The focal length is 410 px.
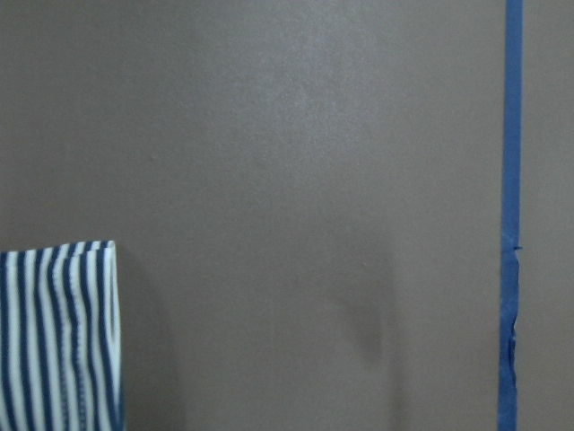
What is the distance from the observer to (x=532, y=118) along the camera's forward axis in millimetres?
220

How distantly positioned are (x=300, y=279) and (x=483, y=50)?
15.6cm

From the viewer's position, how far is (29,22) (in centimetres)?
18.1

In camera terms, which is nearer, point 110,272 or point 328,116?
point 110,272

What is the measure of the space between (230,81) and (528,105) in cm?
15.7

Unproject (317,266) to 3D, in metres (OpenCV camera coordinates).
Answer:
(0.014, 0.024, 0.192)

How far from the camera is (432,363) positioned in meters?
0.196

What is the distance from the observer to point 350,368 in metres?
0.189

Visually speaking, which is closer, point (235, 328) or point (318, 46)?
point (235, 328)

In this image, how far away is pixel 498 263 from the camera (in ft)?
0.682

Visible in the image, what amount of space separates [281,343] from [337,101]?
117mm

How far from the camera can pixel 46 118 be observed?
0.178 metres

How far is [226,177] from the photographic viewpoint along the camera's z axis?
0.620 feet

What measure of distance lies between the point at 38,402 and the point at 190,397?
5.8 centimetres

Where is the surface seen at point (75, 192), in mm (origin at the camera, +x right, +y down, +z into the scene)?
(-91, -9, 177)

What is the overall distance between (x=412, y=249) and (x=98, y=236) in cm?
14.3

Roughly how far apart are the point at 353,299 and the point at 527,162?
0.388 feet

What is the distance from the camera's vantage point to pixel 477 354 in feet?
0.658

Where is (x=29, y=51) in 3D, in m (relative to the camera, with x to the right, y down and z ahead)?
(-0.113, -0.071, 0.179)

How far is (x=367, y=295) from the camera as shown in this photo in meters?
0.194
